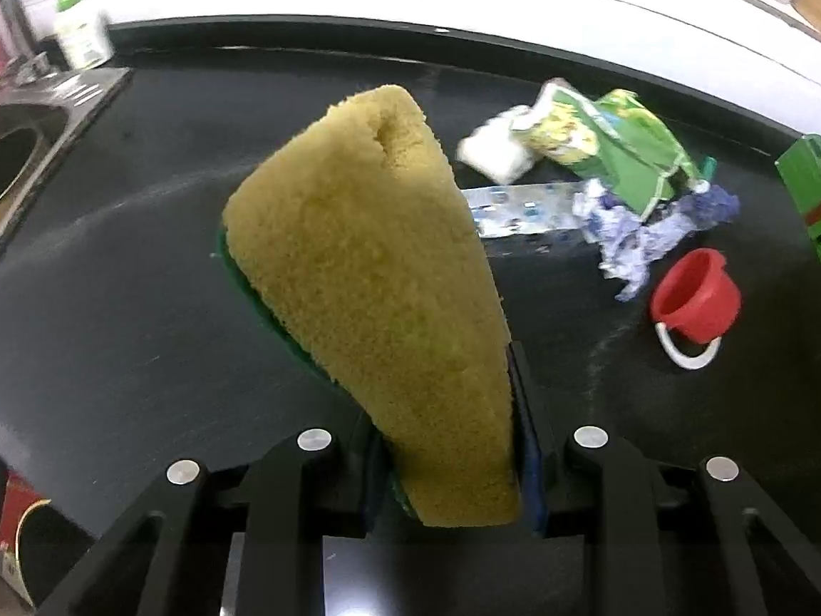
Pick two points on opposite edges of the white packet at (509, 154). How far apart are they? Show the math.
Physical span ≈ 5.3 cm
Endpoints: (485, 122), (524, 173)
Span in the image = √((524 − 485)² + (173 − 122)²) = 64 px
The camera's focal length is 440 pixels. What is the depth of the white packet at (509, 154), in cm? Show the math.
Depth = focal length × physical span / span in the image = 440 × 5.3 / 64 = 36.4 cm
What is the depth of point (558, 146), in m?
0.31
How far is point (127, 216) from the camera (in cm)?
31.0
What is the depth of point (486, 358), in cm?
8.3
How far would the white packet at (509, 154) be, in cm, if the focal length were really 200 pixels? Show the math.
Depth = focal length × physical span / span in the image = 200 × 5.3 / 64 = 16.6 cm
